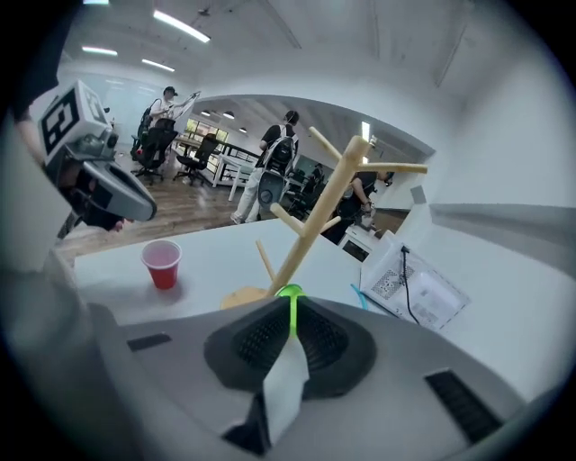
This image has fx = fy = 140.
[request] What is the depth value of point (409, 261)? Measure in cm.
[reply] about 36.5 cm
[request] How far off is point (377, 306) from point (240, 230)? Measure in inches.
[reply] about 24.4 in
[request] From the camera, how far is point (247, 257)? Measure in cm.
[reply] about 39.8 cm
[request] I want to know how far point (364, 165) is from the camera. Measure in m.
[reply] about 0.121 m
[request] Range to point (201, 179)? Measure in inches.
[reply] about 104.5 in
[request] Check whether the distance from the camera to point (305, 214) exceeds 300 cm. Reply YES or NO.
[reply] YES
